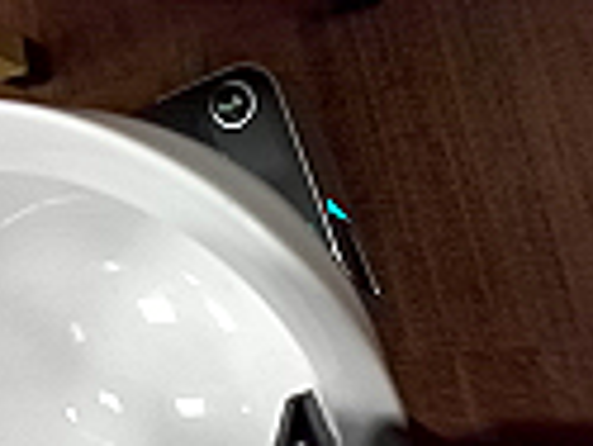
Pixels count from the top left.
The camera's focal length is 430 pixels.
**Question:** Tell me how far it is between the white bowl near (87, 296) and pixel (40, 320). (Unit: cm)
**Answer:** 2.1 cm.

**Question:** I'd like to know which is nearer the camera: pixel (581, 173) or the white bowl near (87, 296).
A: the white bowl near (87, 296) B: pixel (581, 173)
**Answer:** A

**Question:** What distance is pixel (40, 320) from the camera at?
A: 8.5 cm B: 29.3 cm C: 15.8 cm
**Answer:** C

**Question:** Please report the distance between the lens and pixel (509, 168).
A: 70.3 cm B: 104.8 cm C: 156.3 cm D: 47.1 cm
**Answer:** A

**Question:** Please tell me the depth of pixel (514, 272) as seen from the camera.
A: 128.1 cm B: 70.5 cm
**Answer:** B

**Question:** Pixel (372, 348) vs pixel (83, 35), which is nearer the lens?
A: pixel (372, 348) B: pixel (83, 35)
**Answer:** A

**Question:** How far off is pixel (443, 405) from whoever took this picture?
A: 73.2 cm B: 38.0 cm
**Answer:** A

